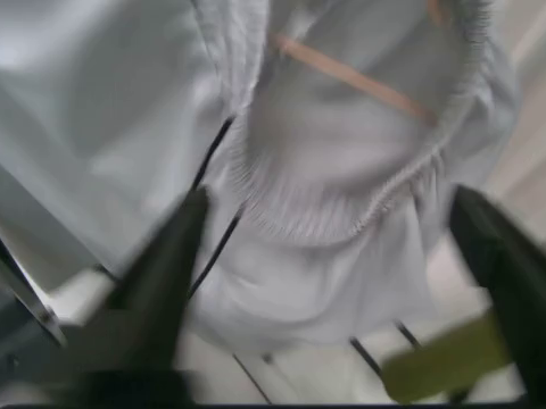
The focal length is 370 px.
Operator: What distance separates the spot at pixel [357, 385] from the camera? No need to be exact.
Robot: approximately 94 centimetres
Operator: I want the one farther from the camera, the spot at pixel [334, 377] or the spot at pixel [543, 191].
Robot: the spot at pixel [543, 191]
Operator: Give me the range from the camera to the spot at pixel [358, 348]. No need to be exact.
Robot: approximately 100 centimetres
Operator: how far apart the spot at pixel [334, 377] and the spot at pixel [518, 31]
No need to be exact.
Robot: approximately 111 centimetres
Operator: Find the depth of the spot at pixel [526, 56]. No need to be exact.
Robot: approximately 101 centimetres
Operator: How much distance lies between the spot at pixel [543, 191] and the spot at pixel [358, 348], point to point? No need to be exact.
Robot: approximately 80 centimetres
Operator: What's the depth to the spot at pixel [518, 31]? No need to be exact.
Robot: approximately 100 centimetres
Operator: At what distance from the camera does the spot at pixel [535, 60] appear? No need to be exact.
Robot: approximately 99 centimetres
